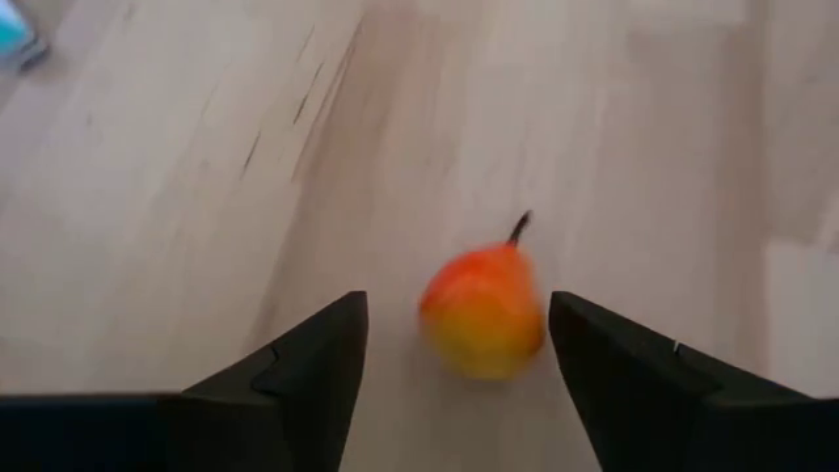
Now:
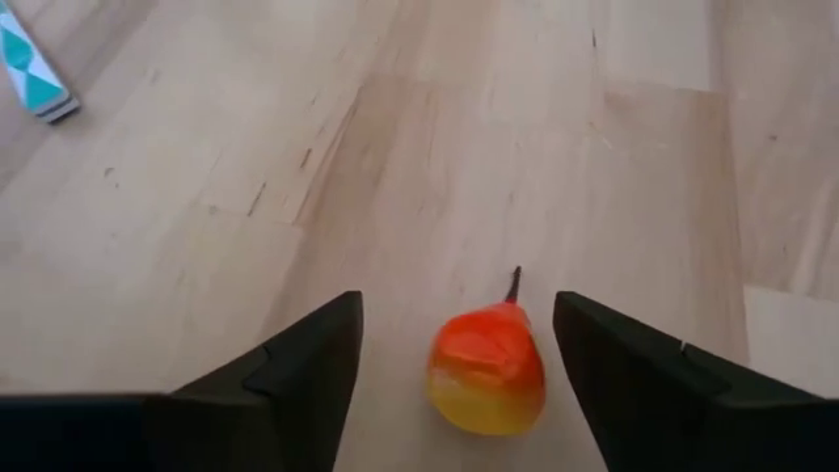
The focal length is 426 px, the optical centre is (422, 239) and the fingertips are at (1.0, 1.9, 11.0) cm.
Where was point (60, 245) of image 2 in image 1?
[48, 202]
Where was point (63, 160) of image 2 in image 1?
[39, 107]
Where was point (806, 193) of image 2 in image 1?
out of view
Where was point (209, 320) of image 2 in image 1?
[209, 282]
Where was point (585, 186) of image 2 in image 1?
[600, 134]
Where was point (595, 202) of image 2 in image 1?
[611, 150]
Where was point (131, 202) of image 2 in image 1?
[118, 155]
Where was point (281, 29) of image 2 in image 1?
out of view
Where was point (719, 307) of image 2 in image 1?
[738, 262]
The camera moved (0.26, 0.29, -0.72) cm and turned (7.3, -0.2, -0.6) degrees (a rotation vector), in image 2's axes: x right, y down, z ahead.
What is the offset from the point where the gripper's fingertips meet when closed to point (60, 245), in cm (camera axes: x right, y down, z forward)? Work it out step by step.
Same point in image 1: (48, 202)
Lens distortion: small, but the shift is too small to rely on once the turn is undone
Depth ≈ 14.3 cm
Right of the camera = (x - centre x) * depth / focal length = (60 - 422) * 14.3 / 426 = -12.2 cm
Down from the camera = (y - centre y) * depth / focal length = (245 - 239) * 14.3 / 426 = 0.2 cm
From the fingertips = (right, down, depth) - fingertips = (-12.2, 0.2, 14.3) - (1.0, 1.9, 11.0) = (-13.2, -1.7, 3.3) cm
Between the fingers? no
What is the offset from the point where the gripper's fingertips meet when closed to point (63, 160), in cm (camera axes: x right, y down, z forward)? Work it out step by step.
Same point in image 1: (39, 107)
Lens distortion: small
With the camera's turn undone = (39, 107) rotated by (-7.3, 0.2, 0.6) degrees = (54, 161)
Parallax in x = 54 - 63 = -9 px, too small to triangulate
Depth ≈ 15.8 cm
Right of the camera ≈ -13.5 cm
Down from the camera ≈ -3.0 cm
From the fingertips = (right, down, depth) - fingertips = (-13.5, -3.0, 15.8) - (1.0, 1.9, 11.0) = (-14.5, -4.9, 4.8) cm
Between the fingers? no
